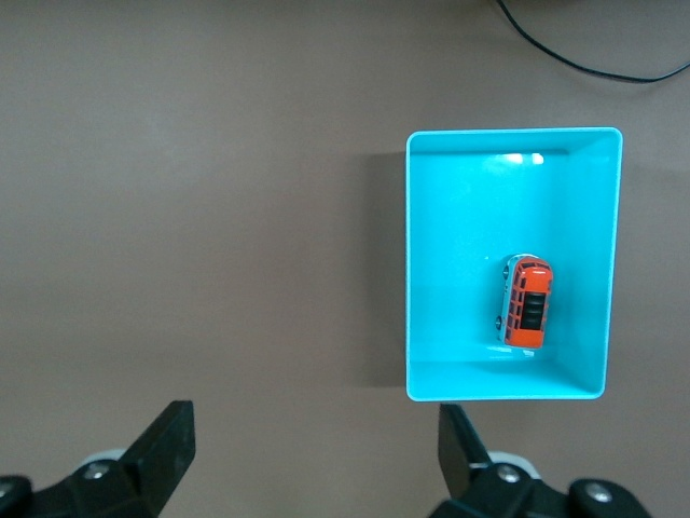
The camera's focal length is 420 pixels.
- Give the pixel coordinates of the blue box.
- x=464, y=216
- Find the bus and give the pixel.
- x=528, y=303
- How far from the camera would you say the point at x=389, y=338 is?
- Its depth is about 0.604 metres.
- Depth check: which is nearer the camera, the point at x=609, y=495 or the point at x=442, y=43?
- the point at x=609, y=495
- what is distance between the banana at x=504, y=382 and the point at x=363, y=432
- No banana in view, so I can't say.
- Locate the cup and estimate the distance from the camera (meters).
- I don't see the cup anywhere in the frame.
